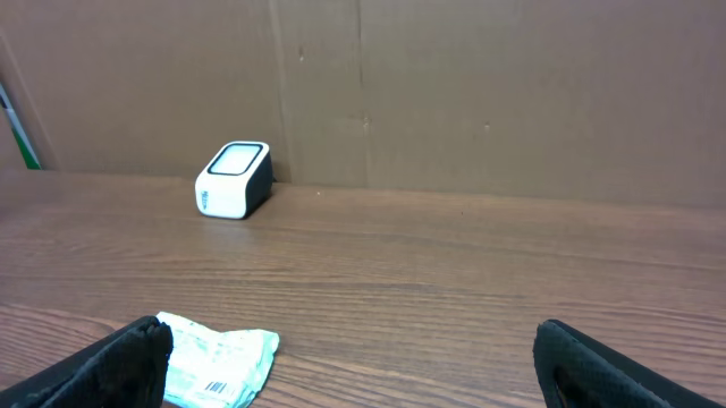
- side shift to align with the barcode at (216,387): left 0.11 m
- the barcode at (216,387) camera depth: 0.28 m
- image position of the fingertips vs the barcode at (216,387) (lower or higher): higher
